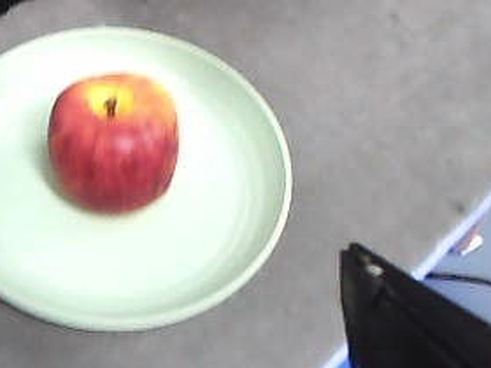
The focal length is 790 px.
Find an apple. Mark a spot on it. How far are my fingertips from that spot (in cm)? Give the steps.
Where the fingertips would meet: at (160, 273), depth ≈ 13.3 cm
Apple: at (114, 121), depth ≈ 40.0 cm
Forward = object depth - fingertip depth = 40.0 - 13.3 = 26.7 cm
Right of the fingertips ≈ -2.3 cm
Down from the fingertips ≈ -2.2 cm
Straight-line distance = √(forward² + right² + down²) = √(26.7² + (-2.3)² + (-2.2)²) = 26.9 cm
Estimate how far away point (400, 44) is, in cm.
55.4
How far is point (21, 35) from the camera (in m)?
0.527
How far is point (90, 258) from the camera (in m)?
0.424
